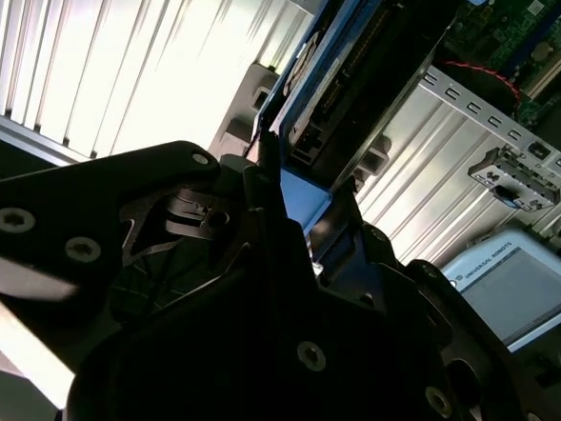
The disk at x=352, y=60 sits 0.124m from the camera.
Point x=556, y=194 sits 0.381m from the camera.
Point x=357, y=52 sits 0.123m from the camera.
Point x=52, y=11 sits 0.421m from the camera.
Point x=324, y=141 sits 0.132m from the camera.
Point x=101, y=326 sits 0.067m from the camera.
